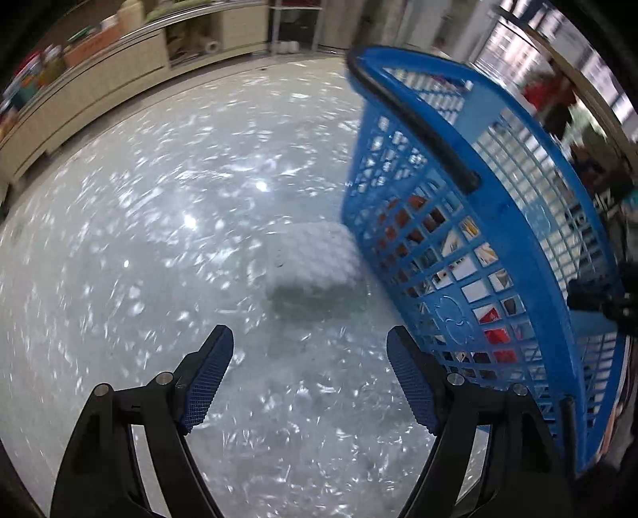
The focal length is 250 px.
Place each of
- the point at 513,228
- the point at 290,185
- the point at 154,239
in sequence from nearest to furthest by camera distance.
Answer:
the point at 513,228
the point at 154,239
the point at 290,185

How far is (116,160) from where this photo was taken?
20.9 cm

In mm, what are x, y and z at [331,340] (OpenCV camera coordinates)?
(13, 58, 181)

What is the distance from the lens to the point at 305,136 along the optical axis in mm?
253

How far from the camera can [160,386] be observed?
0.064 meters

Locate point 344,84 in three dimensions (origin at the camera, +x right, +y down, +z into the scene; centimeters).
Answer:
(4.9, -29.1, 31.4)

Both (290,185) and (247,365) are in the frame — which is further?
(290,185)

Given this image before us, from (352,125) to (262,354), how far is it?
27.9 cm

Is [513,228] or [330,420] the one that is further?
[330,420]

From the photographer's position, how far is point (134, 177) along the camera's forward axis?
0.205 metres

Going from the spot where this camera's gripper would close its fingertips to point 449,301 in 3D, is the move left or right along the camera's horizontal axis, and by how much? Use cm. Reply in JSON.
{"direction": "right", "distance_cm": 7.7}

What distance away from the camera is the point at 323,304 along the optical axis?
7.50 inches

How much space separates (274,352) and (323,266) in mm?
73

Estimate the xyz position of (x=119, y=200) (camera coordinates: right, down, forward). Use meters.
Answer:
(-0.207, -0.069, 0.193)

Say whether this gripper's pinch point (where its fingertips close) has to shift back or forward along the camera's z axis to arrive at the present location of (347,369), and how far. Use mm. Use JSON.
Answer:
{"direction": "forward", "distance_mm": 44}

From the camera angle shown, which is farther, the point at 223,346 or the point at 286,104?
the point at 286,104

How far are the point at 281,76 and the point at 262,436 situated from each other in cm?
45.1

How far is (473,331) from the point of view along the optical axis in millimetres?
112

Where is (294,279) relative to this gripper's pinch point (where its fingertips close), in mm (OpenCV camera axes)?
(-15, -23, 54)

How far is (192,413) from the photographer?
0.062 metres

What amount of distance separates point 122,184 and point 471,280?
32.0 centimetres

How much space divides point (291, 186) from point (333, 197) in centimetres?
4.2

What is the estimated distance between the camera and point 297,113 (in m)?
0.267

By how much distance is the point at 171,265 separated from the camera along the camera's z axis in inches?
7.14

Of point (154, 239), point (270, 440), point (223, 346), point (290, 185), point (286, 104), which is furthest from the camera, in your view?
point (286, 104)

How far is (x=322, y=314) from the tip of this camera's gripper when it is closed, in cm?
5.8

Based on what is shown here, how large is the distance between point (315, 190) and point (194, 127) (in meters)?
0.176
